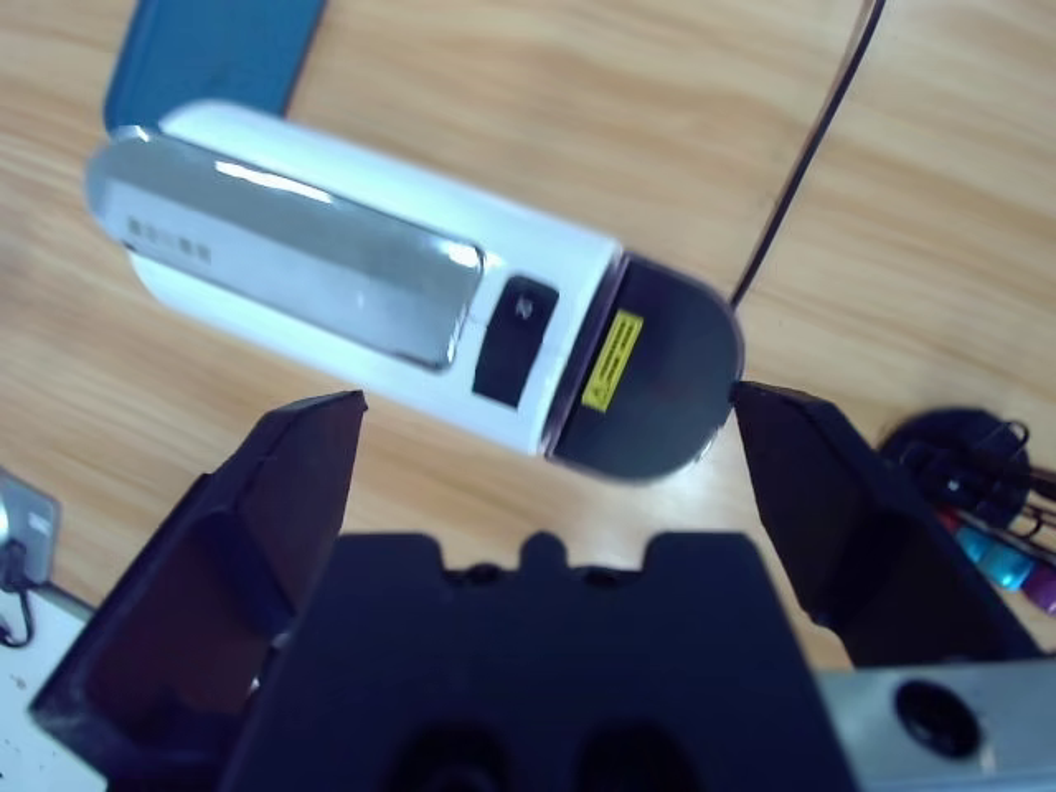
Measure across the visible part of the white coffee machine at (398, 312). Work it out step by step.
Real size: about 9.5 cm
Edges: (370, 391), (449, 177)
Size in the image = sqrt((449 - 370)^2 + (391 - 177)^2) = 228 px
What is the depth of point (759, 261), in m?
0.363
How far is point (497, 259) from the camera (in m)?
0.179
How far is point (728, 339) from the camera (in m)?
0.218
